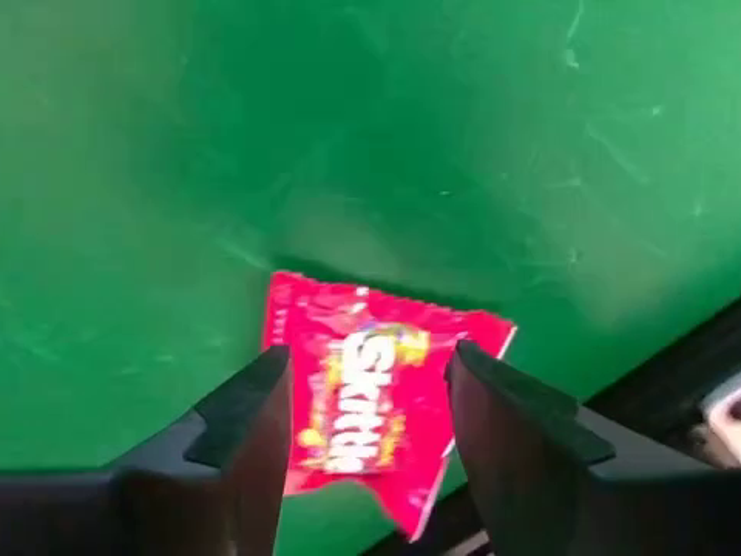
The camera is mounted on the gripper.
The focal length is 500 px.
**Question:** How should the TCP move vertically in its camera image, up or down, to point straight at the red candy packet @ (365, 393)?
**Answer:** Head down to aim at the red candy packet @ (365, 393).

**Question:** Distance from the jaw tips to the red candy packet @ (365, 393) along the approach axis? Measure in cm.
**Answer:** 2.3cm in the pointing direction.

